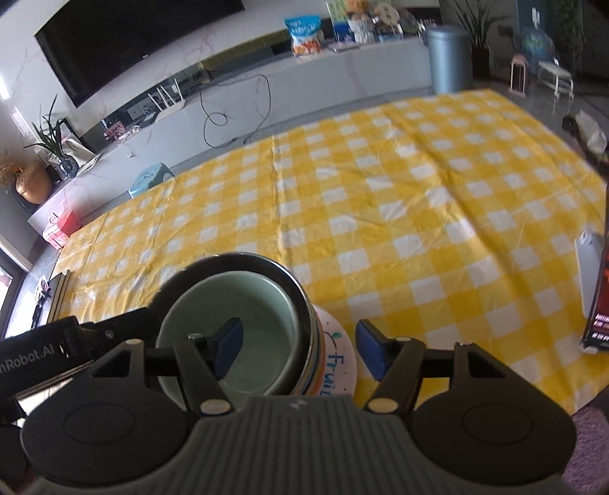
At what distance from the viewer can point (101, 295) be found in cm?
39.6

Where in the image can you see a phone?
(587, 274)

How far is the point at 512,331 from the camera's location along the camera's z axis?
0.20 m

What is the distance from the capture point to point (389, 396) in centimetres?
6.1

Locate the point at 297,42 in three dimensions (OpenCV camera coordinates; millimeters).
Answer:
(-12, -1181, 1250)

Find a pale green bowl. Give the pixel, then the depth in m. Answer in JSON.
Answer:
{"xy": [251, 327], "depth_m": 0.185}

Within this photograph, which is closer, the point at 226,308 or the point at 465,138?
the point at 226,308

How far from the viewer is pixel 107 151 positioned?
140.5 centimetres

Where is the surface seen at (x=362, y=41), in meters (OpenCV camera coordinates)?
(0.338, -1.163, 1.195)

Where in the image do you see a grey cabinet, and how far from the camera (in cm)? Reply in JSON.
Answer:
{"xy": [304, 88], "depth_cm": 129.5}

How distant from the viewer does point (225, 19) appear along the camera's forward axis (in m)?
1.11

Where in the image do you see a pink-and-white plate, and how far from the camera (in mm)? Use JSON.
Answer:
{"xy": [338, 358], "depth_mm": 224}

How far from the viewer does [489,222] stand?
0.896ft

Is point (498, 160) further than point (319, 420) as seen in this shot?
Yes

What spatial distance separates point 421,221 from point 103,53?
5.905 ft

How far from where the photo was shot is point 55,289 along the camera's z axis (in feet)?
1.40

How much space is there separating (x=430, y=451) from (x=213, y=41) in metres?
1.77

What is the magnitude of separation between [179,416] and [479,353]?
87 millimetres

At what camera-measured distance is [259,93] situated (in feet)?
4.22

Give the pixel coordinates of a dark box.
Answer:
(601, 304)

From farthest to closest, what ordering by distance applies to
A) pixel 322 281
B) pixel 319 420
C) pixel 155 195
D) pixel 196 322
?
pixel 155 195
pixel 322 281
pixel 196 322
pixel 319 420

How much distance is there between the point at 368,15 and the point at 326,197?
1.45 m

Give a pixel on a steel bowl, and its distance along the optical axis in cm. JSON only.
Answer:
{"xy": [228, 264], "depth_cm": 19.1}
